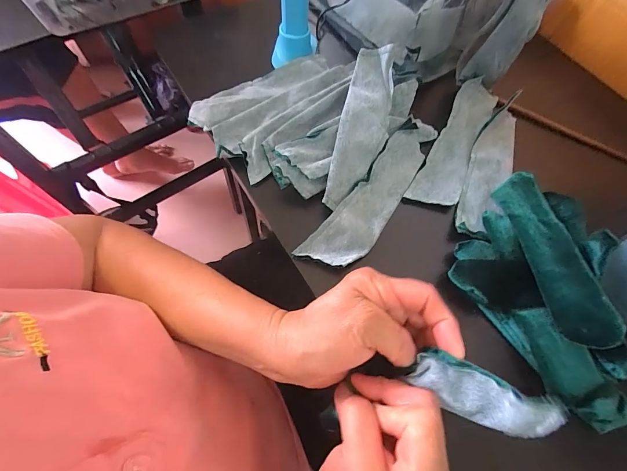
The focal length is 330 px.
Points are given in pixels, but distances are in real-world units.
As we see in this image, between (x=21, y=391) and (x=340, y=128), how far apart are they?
0.996ft

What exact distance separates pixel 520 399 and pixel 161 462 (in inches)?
8.59

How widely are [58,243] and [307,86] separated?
0.30m

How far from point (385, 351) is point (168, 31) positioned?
55.8 centimetres

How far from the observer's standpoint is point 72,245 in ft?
0.85

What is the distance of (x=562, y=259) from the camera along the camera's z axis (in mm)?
291

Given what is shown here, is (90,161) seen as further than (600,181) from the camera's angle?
Yes

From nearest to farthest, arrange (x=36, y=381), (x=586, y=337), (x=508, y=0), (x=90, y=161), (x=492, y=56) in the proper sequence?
(x=36, y=381), (x=586, y=337), (x=508, y=0), (x=492, y=56), (x=90, y=161)

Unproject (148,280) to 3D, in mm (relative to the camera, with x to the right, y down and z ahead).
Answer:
(-137, 37, 270)

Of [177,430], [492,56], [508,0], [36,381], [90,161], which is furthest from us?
[90,161]

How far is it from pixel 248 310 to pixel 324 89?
10.43 inches

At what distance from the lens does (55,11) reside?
1.318 feet

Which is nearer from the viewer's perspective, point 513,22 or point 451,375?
point 451,375

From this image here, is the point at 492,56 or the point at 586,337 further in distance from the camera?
the point at 492,56

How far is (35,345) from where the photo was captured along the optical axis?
0.551 feet

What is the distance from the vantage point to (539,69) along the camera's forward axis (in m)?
0.51

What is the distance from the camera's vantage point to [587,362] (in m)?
0.26

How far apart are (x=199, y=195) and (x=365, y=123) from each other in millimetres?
918

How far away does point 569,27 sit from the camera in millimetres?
452

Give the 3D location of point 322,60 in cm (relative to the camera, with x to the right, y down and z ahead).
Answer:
(1.2, -22.9, 42.5)

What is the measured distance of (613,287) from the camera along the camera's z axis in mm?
293

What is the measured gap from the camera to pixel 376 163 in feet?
1.13

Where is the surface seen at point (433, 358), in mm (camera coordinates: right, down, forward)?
(82, 84, 222)
